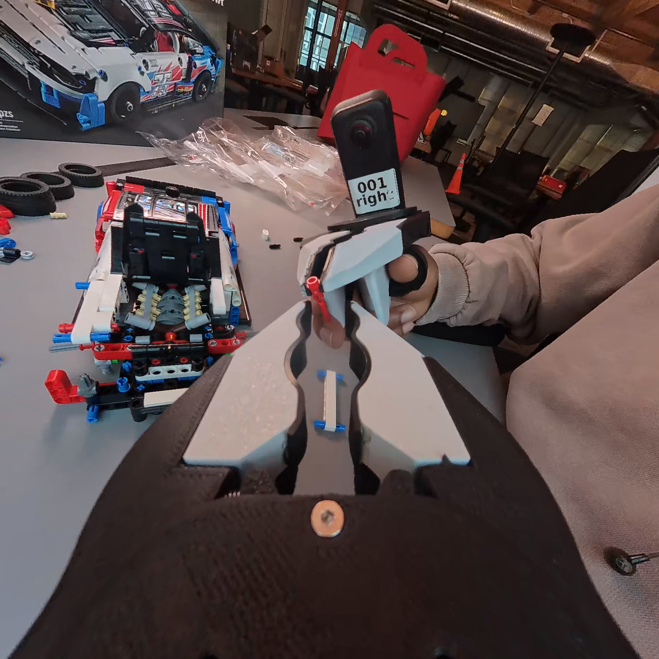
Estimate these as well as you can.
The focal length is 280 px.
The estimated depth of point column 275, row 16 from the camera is 14.0 feet.
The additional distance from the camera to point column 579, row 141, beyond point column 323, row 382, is 15.4 feet.
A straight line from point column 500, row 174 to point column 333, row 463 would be 14.9 feet long.
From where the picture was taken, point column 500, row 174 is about 11.7 feet away.
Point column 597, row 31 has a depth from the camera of 14.0 feet.
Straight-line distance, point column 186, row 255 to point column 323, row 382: 0.5 feet.
